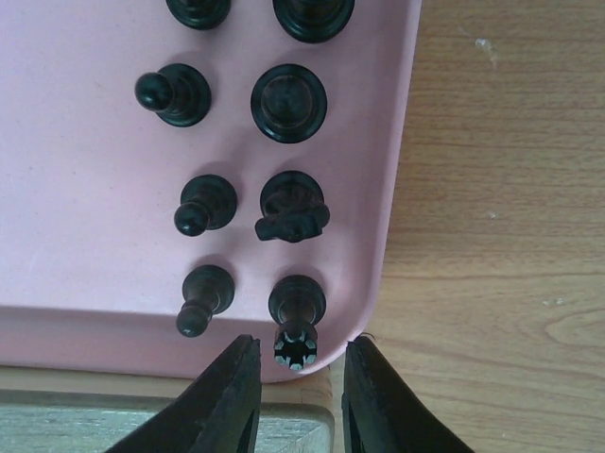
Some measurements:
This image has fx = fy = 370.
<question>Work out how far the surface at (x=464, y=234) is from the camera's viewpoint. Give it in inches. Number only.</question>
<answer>4.4</answer>
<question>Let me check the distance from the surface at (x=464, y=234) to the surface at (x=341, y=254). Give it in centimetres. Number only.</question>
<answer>3.8</answer>
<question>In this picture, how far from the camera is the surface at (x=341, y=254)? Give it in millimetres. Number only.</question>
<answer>111</answer>
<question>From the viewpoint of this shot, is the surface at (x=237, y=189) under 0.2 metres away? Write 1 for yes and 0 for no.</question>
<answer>1</answer>
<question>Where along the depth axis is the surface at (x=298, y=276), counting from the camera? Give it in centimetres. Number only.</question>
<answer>11.3</answer>
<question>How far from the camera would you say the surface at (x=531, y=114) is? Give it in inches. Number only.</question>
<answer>4.0</answer>
